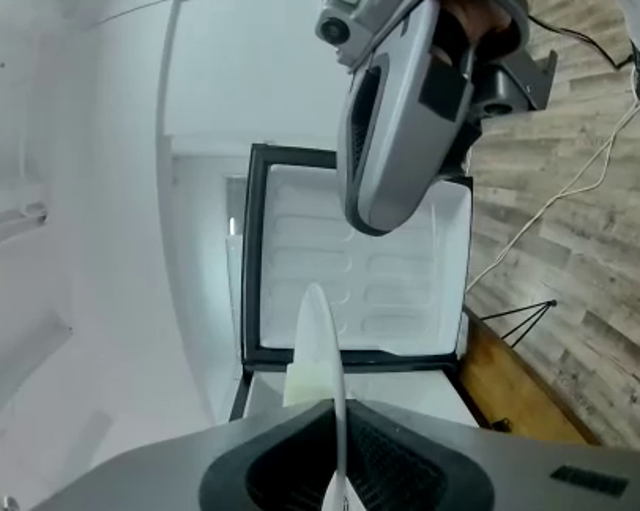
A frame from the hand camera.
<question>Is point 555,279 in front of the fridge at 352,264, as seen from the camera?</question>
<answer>No.</answer>
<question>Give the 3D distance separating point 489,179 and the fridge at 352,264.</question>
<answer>1.78 m.</answer>
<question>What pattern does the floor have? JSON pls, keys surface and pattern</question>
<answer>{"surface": "floor", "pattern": "wood-grain planks"}</answer>
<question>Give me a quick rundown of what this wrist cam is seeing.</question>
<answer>A gripper at the bottom edge is holding a thin white item seen edge-on, in front of an open, white-lined appliance with dark trim. Another grey gripper or arm hangs in from the top. The view looks rotated, with white walls on the left and a wood-look floor on the right.</answer>
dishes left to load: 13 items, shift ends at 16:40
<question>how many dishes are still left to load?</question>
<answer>13 items</answer>
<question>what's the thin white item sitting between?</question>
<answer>It's between the dark pads of the gripper at the bottom of the view.</answer>
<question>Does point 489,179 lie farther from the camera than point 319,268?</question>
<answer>Yes.</answer>
